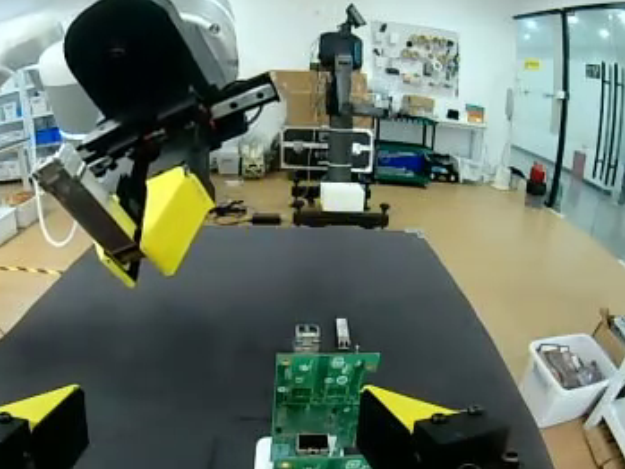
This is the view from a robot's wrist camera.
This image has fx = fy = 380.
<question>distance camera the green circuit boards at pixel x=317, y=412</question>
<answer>0.240 meters</answer>
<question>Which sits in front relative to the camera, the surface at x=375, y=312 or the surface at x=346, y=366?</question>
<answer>the surface at x=346, y=366</answer>
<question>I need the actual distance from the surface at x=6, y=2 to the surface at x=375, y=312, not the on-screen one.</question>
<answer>5.083 meters</answer>
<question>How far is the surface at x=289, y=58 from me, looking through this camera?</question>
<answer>3.878 meters</answer>
